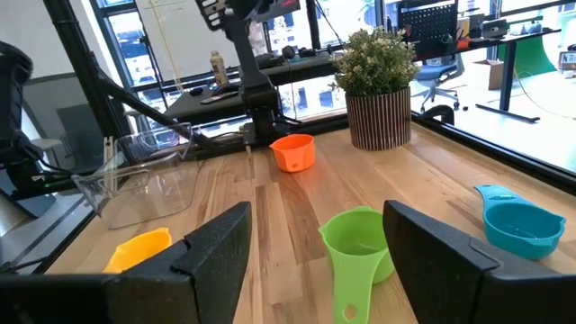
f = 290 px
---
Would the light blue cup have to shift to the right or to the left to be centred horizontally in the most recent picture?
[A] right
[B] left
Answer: [B]
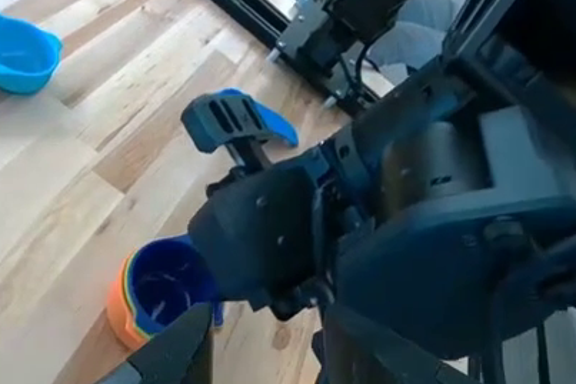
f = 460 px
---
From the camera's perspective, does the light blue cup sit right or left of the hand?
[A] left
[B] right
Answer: [A]
